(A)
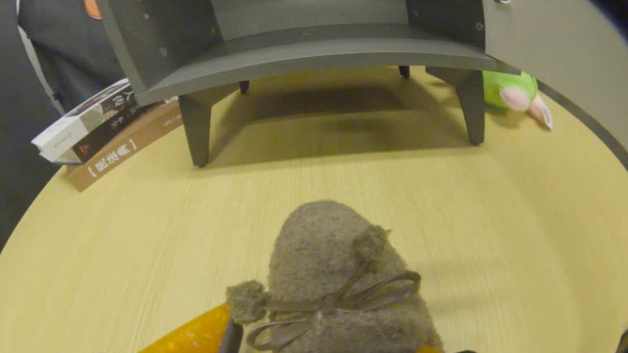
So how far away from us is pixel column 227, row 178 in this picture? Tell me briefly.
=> Maybe 289 mm.
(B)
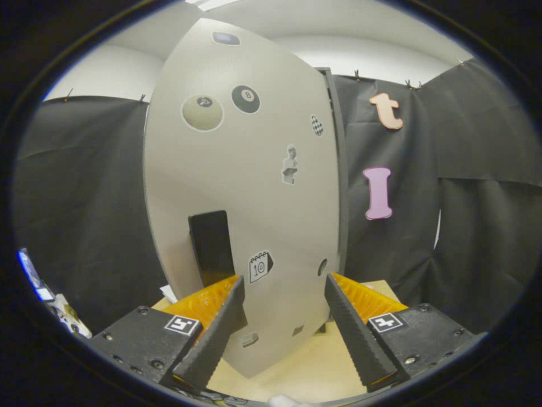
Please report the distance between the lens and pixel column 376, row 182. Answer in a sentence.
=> That's 845 mm.
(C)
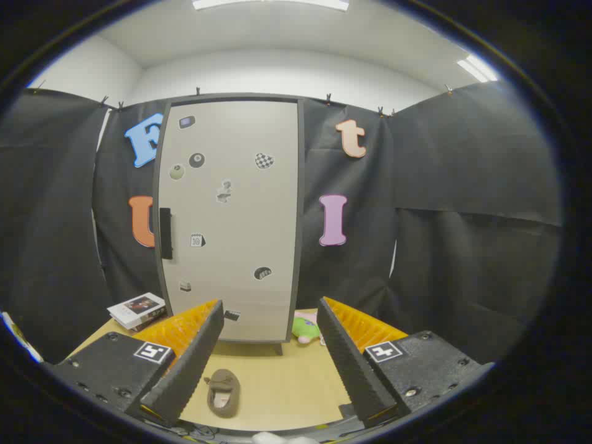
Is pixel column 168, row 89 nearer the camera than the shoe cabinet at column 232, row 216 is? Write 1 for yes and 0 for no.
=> 0
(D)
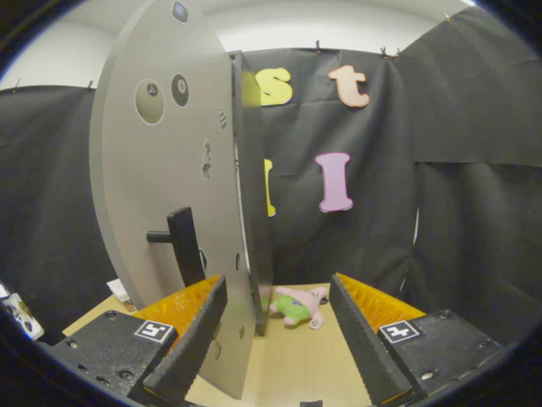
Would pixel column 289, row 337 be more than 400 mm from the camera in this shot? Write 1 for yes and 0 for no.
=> 1
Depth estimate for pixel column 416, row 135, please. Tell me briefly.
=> 796 mm, roughly.
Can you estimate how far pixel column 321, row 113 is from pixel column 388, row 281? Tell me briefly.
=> Estimated: 1108 mm.
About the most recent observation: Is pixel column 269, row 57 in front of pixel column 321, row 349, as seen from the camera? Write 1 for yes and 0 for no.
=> 0
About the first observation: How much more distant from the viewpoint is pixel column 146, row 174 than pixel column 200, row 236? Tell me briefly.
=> 104 mm more distance.
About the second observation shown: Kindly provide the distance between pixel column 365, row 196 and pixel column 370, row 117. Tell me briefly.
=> About 530 mm, straight-line.
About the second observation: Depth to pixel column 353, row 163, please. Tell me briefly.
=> Estimated at 870 mm.
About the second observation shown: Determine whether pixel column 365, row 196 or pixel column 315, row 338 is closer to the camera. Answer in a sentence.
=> That would be pixel column 315, row 338.
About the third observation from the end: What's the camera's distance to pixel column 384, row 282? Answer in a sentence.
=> That's 753 mm.
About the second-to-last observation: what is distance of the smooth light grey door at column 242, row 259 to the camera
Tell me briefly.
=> Roughly 482 mm.
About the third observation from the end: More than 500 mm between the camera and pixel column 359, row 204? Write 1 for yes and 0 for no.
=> 1
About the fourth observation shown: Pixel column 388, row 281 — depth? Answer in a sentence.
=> The depth is 999 mm.
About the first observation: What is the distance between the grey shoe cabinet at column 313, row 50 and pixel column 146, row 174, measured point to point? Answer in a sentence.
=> I'd say 286 mm.
